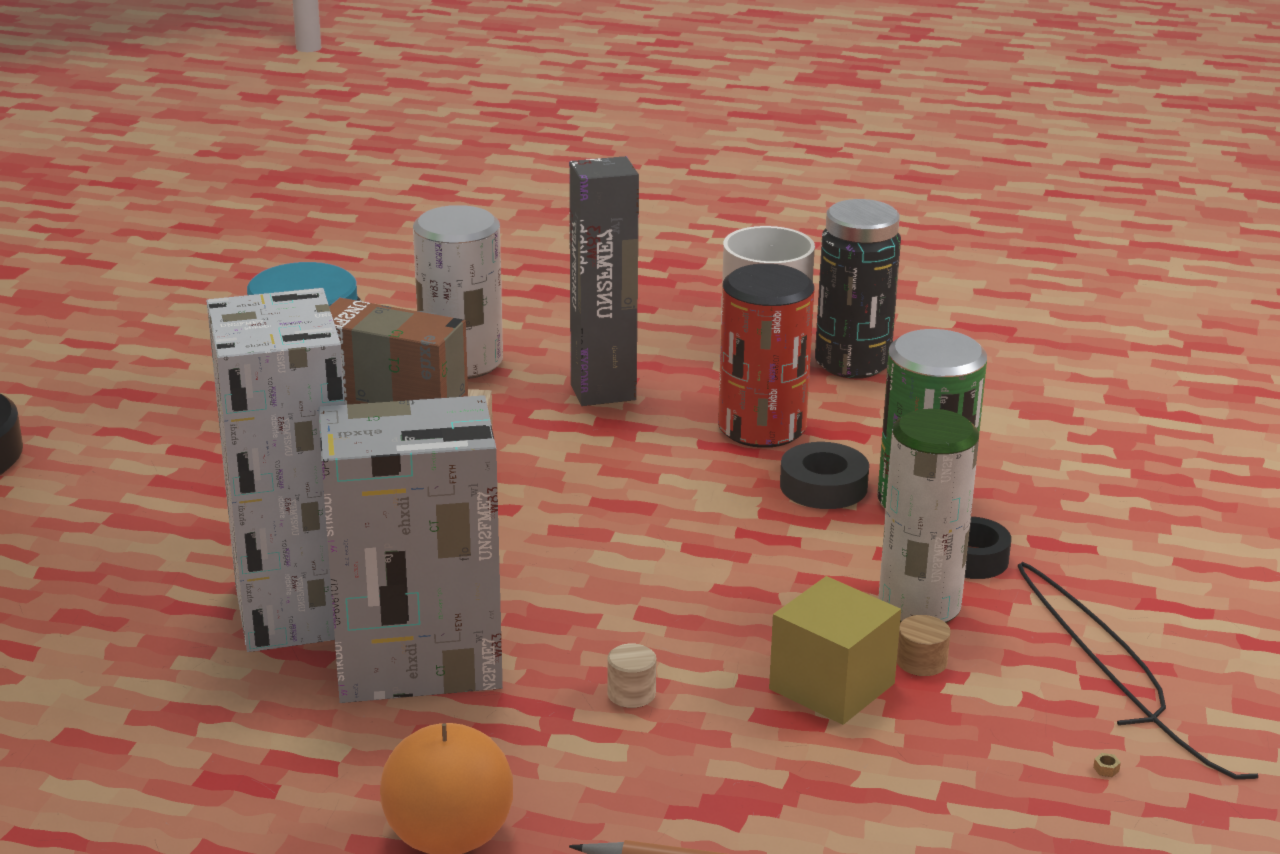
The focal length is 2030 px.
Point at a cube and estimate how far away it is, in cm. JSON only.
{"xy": [834, 649], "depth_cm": 118.2}
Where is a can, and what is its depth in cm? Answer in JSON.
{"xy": [928, 513], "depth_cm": 124.5}
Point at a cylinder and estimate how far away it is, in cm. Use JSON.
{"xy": [923, 645], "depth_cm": 123.3}
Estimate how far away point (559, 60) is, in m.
2.249
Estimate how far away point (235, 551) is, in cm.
124.6
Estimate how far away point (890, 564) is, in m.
1.278
